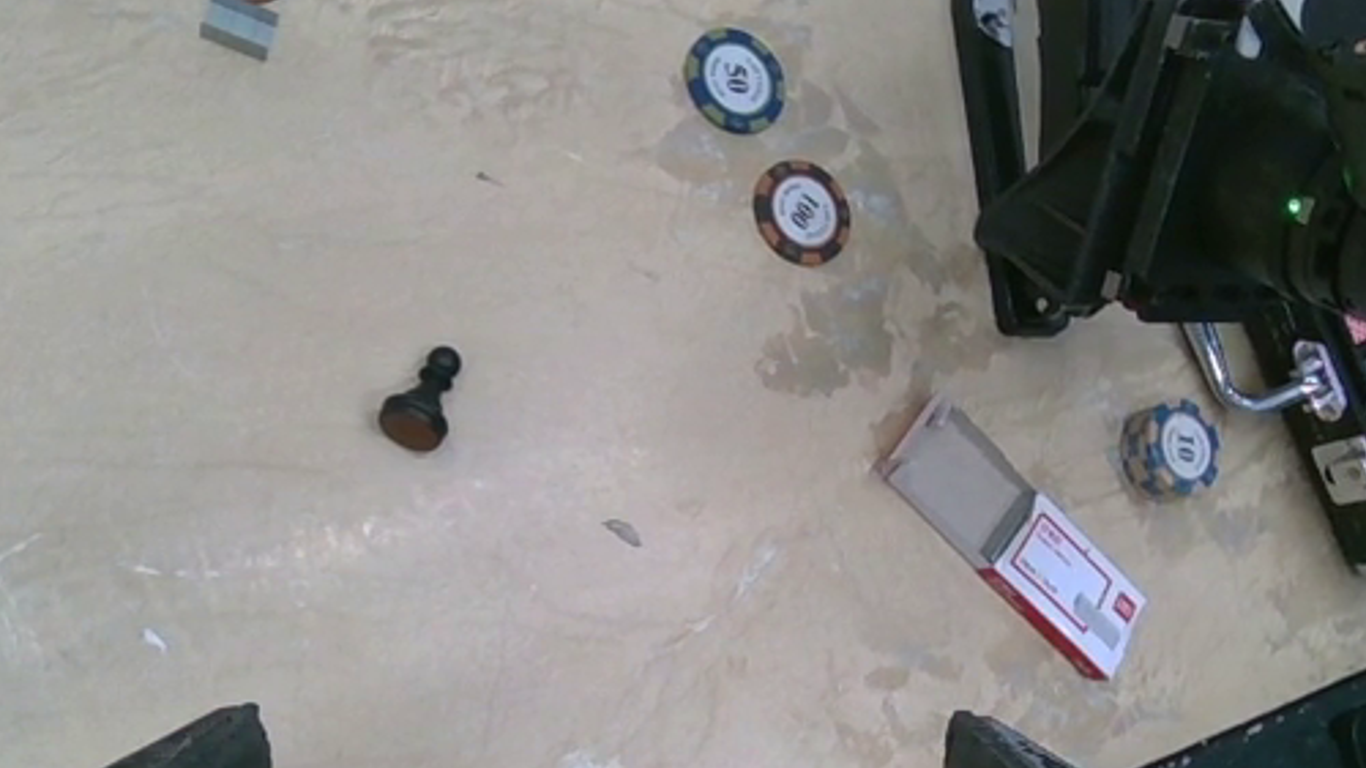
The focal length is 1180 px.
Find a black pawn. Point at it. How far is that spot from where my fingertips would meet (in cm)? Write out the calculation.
Where the fingertips would meet: at (604, 733), depth ≈ 14.8 cm
Black pawn: at (413, 422), depth ≈ 35.1 cm
Forward = object depth - fingertip depth = 35.1 - 14.8 = 20.3 cm
Right of the fingertips ≈ -6.8 cm
Down from the fingertips ≈ -6.0 cm
Straight-line distance = sqrt(forward^2 + right^2 + down^2) = sqrt(20.3^2 + (-6.8)^2 + (-6.0)^2) = 22.2 cm
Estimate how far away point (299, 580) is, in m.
0.346
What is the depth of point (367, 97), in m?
0.372
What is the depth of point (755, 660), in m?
0.404
